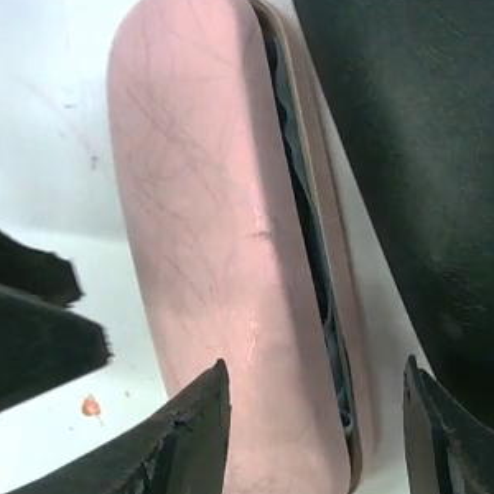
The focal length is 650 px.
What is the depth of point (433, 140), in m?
0.140
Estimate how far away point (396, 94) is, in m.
0.143
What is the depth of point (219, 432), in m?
0.136
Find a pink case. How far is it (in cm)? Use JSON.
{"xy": [196, 137], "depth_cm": 17.2}
